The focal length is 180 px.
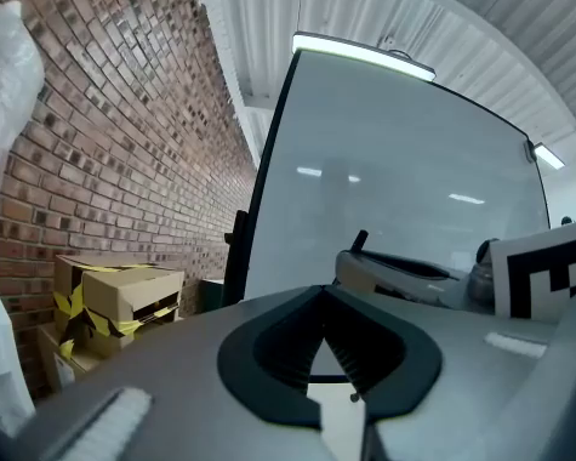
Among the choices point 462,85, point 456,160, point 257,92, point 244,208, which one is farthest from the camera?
point 244,208

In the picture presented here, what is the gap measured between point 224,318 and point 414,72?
173.7 centimetres

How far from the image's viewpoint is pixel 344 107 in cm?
39.4

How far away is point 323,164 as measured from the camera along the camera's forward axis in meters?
0.380

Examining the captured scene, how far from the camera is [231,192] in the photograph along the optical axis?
227.3cm

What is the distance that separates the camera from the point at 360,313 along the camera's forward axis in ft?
0.252

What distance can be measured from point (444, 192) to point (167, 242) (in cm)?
151.8

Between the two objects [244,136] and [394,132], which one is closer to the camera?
[394,132]

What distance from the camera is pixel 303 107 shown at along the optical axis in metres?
0.398

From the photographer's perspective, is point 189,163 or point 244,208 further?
point 244,208

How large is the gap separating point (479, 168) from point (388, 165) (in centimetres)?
35.6

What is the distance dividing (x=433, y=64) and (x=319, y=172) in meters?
2.022

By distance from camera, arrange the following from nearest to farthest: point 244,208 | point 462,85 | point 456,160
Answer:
point 456,160 → point 462,85 → point 244,208

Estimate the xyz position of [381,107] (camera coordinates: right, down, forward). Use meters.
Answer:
(0.252, -0.339, 0.391)

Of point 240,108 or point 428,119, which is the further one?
point 240,108

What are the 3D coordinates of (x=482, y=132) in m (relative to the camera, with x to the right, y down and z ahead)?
(0.688, -0.329, 0.373)

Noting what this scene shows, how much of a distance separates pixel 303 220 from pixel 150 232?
109.3 cm

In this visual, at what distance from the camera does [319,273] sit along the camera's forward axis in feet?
1.179

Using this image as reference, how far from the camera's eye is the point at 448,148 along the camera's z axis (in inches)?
14.66

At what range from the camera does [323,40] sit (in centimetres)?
84.3

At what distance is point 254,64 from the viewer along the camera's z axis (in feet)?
4.986

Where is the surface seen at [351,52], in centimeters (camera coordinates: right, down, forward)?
(40.8, -126.2, 88.3)

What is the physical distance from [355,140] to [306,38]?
3.922 feet
